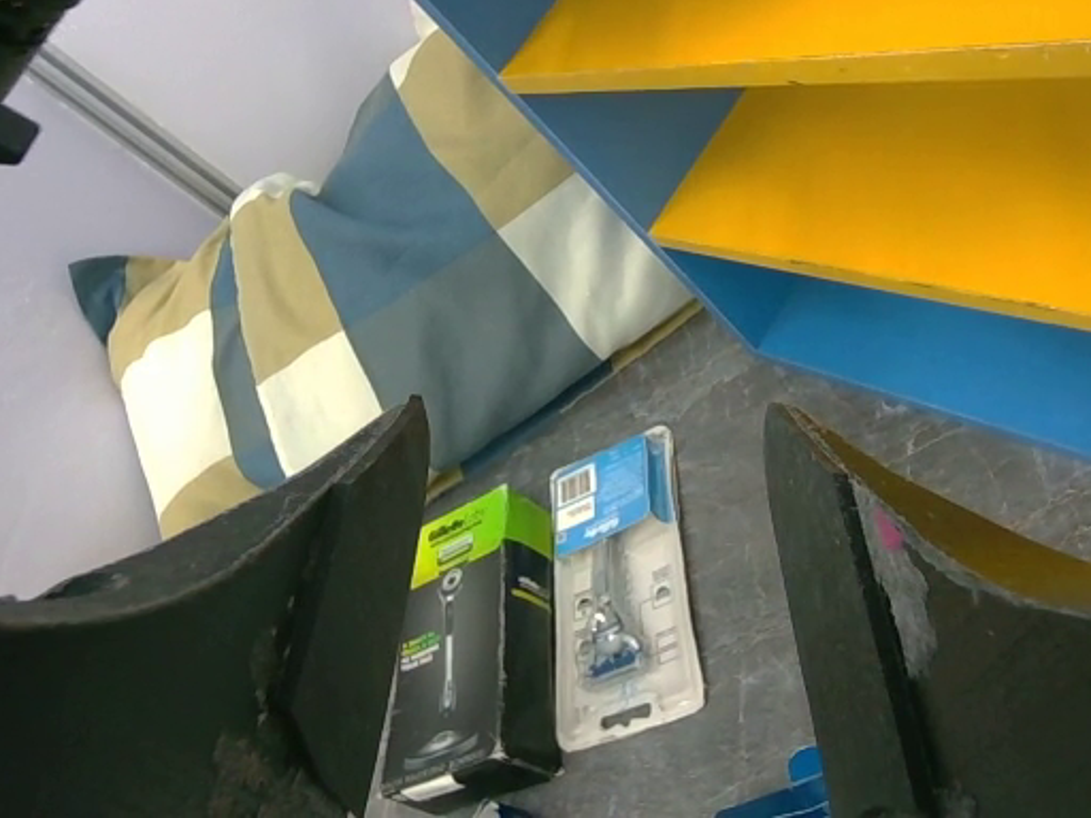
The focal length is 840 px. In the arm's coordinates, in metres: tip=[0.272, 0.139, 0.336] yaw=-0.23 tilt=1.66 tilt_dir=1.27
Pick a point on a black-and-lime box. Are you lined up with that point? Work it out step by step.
Black-and-lime box: at (469, 723)
Where the gripper would land if it went straight down: (746, 548)
Error right in the picture ≈ -0.297 m
Error up in the picture ≈ 0.093 m, after correcting for the viewing angle (in raw pixels, the point is below the landing spot)
Picture right, in the arm's axes = (cos(yaw), sin(yaw)) = (cos(-0.23), sin(-0.23)) = (0.974, -0.228)
Picture up, in the arm's axes = (-sin(yaw), cos(yaw)) = (0.228, 0.974)
Move = error right × picture right + error up × picture up = -0.297 × (0.974, -0.228) + 0.093 × (0.228, 0.974) = (-0.268, 0.158) m
New position = tip + move = (0.272, 0.139) + (-0.268, 0.158) = (0.004, 0.297) m
Distance to move = √((-0.268)² + 0.158²) = 0.311 m
Lined up (within 0.02 m)? 0.311 ≥ 0.02, so no
